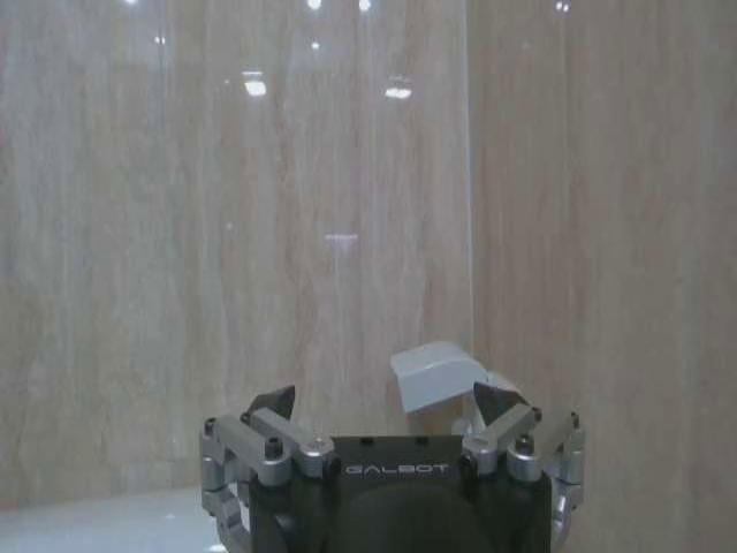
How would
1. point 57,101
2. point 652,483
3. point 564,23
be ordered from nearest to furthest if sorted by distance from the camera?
1. point 652,483
2. point 564,23
3. point 57,101

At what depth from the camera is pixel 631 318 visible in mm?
308

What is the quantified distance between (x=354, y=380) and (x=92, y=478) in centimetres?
39.3

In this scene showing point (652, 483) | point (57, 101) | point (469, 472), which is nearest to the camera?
point (469, 472)

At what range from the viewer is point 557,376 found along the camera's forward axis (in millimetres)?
410

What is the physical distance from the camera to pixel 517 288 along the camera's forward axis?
0.490 metres

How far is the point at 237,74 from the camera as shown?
0.559m

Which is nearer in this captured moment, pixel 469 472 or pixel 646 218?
pixel 469 472

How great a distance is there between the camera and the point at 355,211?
23.11 inches

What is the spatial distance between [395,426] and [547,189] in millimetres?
340

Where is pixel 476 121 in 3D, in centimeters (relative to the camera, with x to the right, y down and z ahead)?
(16.6, -19.9, 61.5)

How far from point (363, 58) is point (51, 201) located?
0.488m

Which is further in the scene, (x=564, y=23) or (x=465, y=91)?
(x=465, y=91)

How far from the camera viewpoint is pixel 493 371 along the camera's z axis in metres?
0.555

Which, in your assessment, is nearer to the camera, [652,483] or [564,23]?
[652,483]

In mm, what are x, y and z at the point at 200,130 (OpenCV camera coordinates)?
(-260, -169, 551)

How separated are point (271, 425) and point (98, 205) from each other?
541 mm

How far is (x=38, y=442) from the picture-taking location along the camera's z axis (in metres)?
0.525

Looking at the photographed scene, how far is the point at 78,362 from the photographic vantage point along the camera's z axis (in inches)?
20.93

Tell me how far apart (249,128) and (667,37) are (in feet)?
1.637

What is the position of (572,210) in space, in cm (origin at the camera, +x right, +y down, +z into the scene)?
(20.2, -5.5, 38.0)

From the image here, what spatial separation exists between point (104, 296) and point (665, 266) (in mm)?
665

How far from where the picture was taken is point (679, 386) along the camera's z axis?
0.266 m
